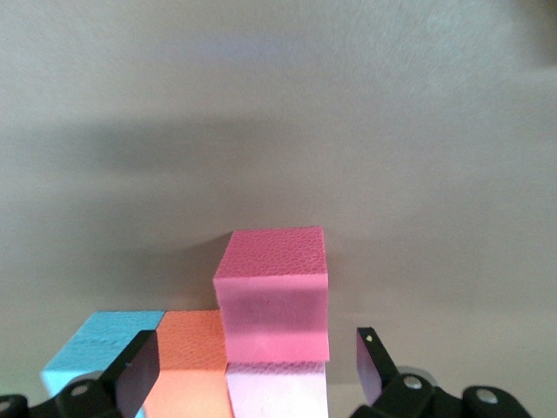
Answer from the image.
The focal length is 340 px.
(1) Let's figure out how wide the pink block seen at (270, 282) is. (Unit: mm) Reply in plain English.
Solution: The pink block seen at (270, 282) has a width of 58 mm.
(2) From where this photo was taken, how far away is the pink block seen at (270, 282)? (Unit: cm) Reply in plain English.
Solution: The z-distance from the camera to the pink block seen at (270, 282) is 17.1 cm.
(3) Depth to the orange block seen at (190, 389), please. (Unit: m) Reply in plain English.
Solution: The orange block seen at (190, 389) sits 0.210 m from the camera.
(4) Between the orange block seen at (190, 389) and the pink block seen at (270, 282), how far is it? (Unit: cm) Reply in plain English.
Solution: The 3D distance between the pink block seen at (270, 282) and the orange block seen at (190, 389) comes to 10.0 cm.
